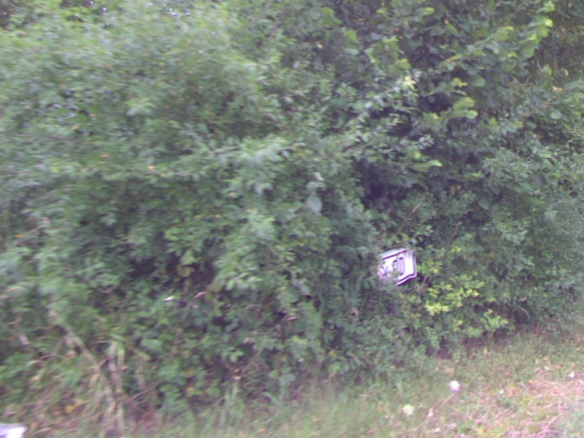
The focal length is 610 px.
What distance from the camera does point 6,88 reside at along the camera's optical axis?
3185 mm

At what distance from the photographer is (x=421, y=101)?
4.19 m

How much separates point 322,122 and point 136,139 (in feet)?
3.85

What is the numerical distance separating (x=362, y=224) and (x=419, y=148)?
0.63m

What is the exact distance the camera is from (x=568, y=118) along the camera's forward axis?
5.68 metres

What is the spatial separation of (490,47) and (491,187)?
1.04m

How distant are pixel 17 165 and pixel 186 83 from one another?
3.10 feet

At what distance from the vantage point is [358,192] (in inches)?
158

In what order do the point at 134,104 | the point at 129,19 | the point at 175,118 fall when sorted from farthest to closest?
the point at 175,118 → the point at 134,104 → the point at 129,19

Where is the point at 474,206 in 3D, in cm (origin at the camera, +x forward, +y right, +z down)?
(457, 138, -9)

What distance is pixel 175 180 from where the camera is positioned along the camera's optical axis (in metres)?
3.12

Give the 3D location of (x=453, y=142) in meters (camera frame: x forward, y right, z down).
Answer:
(4.21, 1.14, -0.52)

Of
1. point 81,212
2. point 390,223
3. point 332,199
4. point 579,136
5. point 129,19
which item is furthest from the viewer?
point 579,136

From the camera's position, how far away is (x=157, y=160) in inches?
130

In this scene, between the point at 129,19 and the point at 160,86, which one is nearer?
the point at 129,19

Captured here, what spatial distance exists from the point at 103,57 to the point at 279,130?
1.05 meters

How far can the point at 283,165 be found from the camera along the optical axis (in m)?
3.37

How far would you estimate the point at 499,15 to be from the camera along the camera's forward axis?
15.1ft

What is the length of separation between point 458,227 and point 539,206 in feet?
2.17

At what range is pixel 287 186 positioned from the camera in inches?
133

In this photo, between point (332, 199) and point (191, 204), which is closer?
point (191, 204)

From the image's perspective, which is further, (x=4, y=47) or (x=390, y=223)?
(x=390, y=223)

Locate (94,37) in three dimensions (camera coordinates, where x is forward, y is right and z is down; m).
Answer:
(2.60, -0.83, -0.74)
